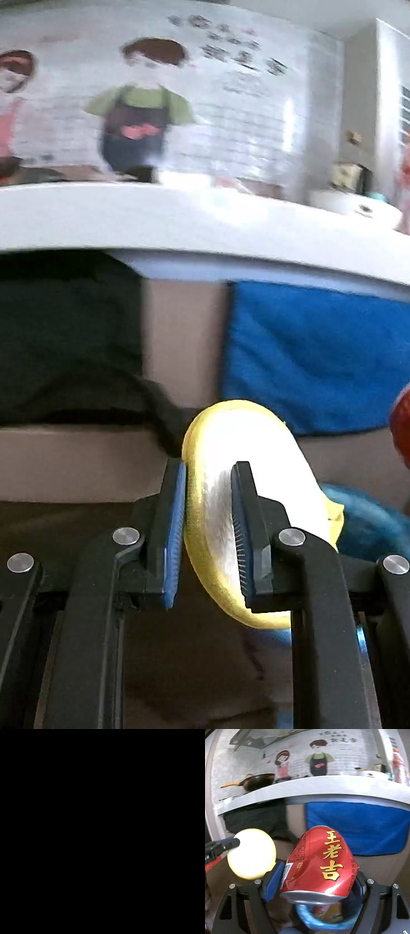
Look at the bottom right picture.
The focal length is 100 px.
depth of the dented red can at (322,855)
A. 63 millimeters
B. 94 millimeters
B
What distance is there between the dented red can at (322,855) and the blue liner at (305,916)?
A. 112 millimeters
B. 228 millimeters
B
Need depth of the spot at pixel (358,860) from the camera.
A. 668 millimeters
B. 307 millimeters
B
Estimate how far from the lens the blue liner at (305,916) is.
A. 274 millimeters
B. 187 millimeters
C. 128 millimeters
B
What's the z-distance of the spot at pixel (338,767) from the camera?
A. 953 millimeters
B. 663 millimeters
B
Give me the depth of the spot at pixel (306,863).
A. 51 millimeters
B. 296 millimeters
C. 92 millimeters
D. 165 millimeters
C
